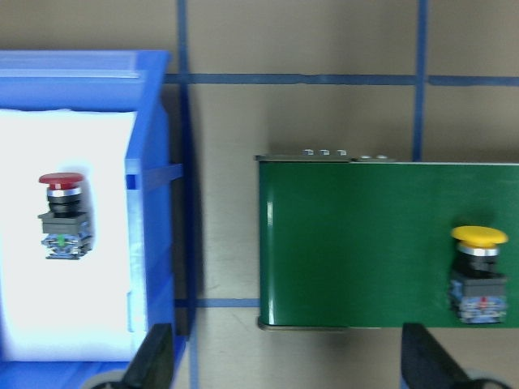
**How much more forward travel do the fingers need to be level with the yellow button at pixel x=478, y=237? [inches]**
6.4 in

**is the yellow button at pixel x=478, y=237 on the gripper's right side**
yes

